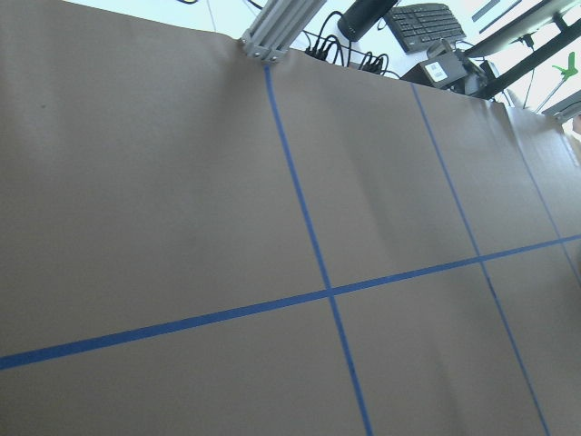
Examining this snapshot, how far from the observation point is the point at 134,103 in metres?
0.499

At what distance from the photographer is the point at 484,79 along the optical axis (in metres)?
1.309

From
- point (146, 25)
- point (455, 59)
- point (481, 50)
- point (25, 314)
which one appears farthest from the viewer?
point (455, 59)

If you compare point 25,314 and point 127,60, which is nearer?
point 25,314

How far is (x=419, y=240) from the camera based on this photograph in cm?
71.5

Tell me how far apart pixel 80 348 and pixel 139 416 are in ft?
0.265

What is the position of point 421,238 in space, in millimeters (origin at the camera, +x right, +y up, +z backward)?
(224, -32, -721)

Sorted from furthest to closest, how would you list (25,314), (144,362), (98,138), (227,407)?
1. (98,138)
2. (227,407)
3. (144,362)
4. (25,314)

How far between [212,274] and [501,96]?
4.528 feet

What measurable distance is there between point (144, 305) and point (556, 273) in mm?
926

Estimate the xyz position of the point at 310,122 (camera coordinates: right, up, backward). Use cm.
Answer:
(3.2, 15.5, -66.8)

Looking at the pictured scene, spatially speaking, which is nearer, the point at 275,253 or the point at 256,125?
the point at 275,253

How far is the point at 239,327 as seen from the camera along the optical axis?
0.465 meters

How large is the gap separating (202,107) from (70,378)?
35.1 cm

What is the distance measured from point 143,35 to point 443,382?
25.02 inches

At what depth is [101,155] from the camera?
1.475 feet

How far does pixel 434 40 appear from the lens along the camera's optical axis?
4.196 feet

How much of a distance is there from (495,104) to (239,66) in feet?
2.662

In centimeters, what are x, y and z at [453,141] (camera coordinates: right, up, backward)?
(35.4, 17.1, -91.7)

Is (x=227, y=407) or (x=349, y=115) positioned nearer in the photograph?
(x=227, y=407)

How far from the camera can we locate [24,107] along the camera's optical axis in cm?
42.3

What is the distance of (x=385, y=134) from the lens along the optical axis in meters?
0.776

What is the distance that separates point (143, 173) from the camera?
471mm
